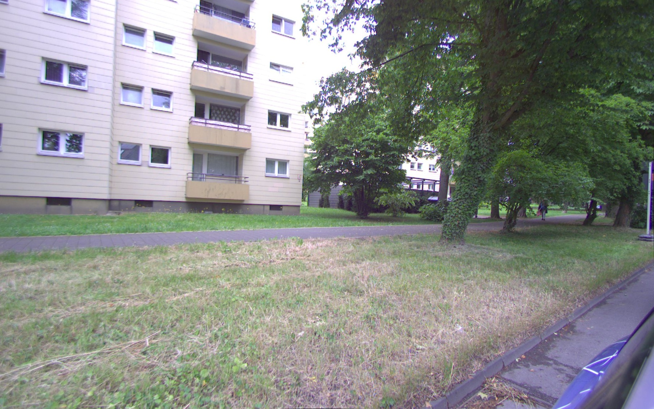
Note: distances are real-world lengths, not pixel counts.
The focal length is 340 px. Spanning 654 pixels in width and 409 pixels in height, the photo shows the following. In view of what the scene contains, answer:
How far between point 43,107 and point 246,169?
8.72 meters

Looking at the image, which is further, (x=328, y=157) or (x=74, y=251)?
(x=328, y=157)

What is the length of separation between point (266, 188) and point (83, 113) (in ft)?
29.1

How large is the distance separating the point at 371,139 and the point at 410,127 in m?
6.15

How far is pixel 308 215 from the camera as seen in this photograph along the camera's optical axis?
59.2 feet

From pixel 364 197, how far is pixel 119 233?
1316 centimetres

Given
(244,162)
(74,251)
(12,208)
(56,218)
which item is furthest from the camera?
(244,162)

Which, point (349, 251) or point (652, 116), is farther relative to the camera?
point (652, 116)

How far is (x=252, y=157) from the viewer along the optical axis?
61.1ft

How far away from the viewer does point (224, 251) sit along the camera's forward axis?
22.1ft

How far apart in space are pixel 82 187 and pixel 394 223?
13217mm

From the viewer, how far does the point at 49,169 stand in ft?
43.3

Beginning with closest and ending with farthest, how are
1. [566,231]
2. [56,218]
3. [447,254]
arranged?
[447,254] → [56,218] → [566,231]

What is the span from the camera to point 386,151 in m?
16.7

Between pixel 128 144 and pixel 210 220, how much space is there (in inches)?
243

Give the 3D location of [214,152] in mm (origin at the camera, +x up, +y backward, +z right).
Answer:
(2543, -18524, -5914)

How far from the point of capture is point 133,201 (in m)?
16.0

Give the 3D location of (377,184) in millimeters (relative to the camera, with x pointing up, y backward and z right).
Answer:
(904, -20091, 3243)

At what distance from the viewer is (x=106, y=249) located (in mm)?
6354

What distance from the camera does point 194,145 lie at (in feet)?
56.2

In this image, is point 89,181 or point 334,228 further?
point 89,181

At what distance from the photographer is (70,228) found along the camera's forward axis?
885 cm

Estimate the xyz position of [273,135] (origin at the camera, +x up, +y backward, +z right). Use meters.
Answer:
(3.58, -19.18, -2.78)
